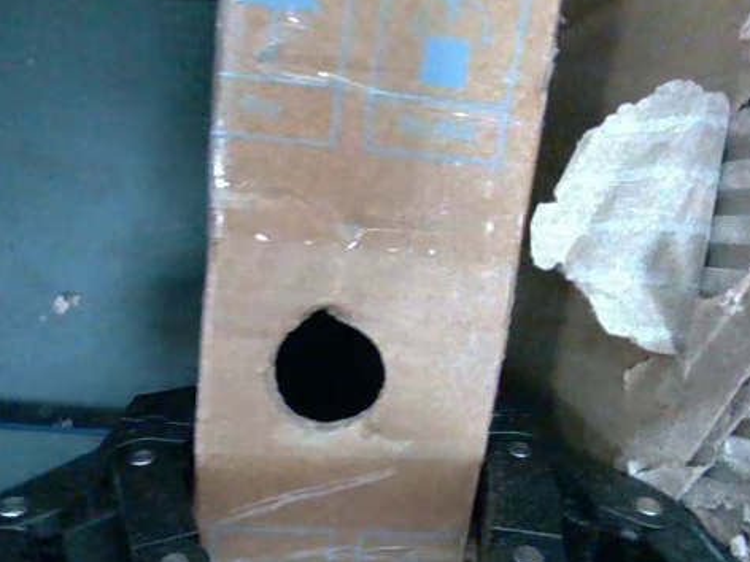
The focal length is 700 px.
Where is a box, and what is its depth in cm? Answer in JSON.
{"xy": [386, 56], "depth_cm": 9.7}
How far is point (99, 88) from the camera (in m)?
0.23
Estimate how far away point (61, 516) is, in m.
0.10
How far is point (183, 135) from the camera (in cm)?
24.1
